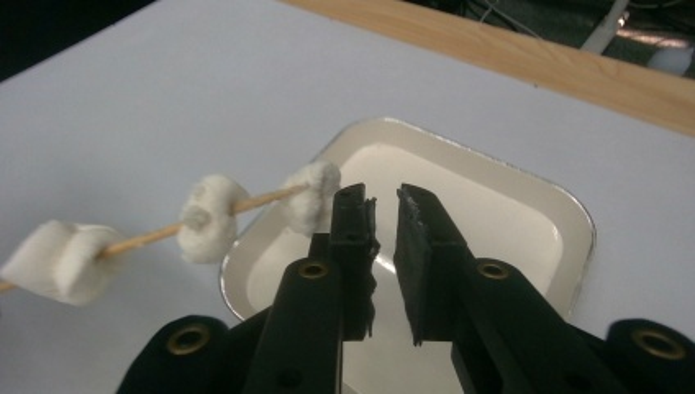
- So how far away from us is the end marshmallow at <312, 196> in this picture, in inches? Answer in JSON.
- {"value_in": 3.6}
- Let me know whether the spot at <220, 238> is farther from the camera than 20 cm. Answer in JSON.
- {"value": false}
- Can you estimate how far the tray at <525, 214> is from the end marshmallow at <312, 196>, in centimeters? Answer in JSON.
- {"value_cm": 15.4}
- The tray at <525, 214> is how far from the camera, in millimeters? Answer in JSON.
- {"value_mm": 200}
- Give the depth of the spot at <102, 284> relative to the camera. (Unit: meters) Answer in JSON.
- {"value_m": 0.099}
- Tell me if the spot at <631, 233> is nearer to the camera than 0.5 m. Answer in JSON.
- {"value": true}
